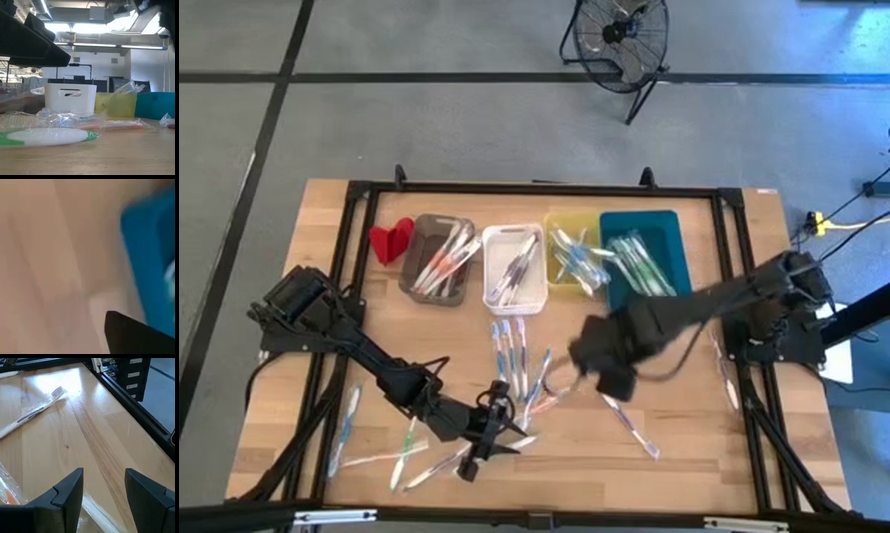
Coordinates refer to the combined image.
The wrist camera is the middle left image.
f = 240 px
The distance between the lens and pixel [152, 352] is 7.9 centimetres.
The distance between the lens and the teal bin at pixel [165, 300] is 23.6 centimetres.
The distance between the lens and pixel [46, 226] is 23.4 centimetres.
